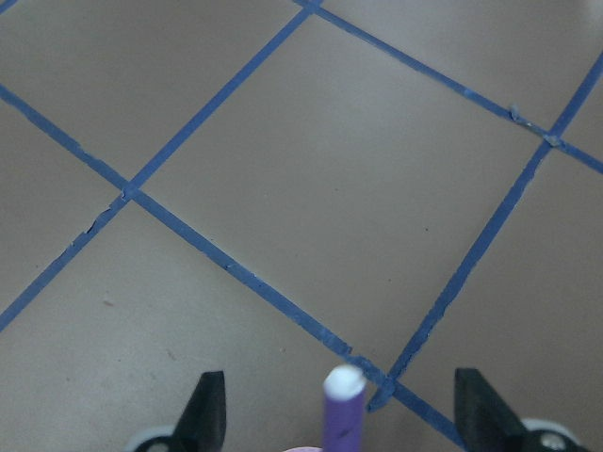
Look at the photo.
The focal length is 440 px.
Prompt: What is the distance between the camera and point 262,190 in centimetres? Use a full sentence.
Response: Point 262,190 appears at a camera distance of 34.7 cm.

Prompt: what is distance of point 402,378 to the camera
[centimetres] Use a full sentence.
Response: Along the camera's viewing axis, point 402,378 is 29.6 cm out.

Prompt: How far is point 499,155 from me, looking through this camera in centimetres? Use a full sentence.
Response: The depth of point 499,155 is 35.6 cm.

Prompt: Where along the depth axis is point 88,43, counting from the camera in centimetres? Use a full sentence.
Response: Measured from the camera, point 88,43 is 40.4 cm away.

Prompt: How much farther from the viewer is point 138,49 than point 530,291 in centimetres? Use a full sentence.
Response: From the viewpoint, point 138,49 is farther than point 530,291 by approximately 8.5 cm.

